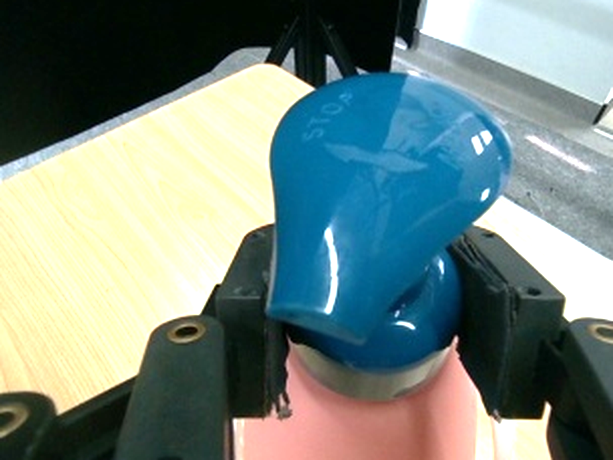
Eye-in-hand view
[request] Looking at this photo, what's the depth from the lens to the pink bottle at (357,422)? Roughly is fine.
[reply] 8 centimeters
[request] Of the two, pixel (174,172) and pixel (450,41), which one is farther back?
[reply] pixel (450,41)
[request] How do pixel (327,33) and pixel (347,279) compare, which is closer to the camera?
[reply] pixel (347,279)
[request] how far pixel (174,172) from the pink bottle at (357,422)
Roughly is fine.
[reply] 37 centimeters
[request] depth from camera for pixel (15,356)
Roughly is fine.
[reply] 30 centimeters
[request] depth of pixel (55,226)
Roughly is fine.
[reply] 38 centimeters
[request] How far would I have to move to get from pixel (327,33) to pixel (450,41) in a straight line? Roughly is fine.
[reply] 56 centimeters
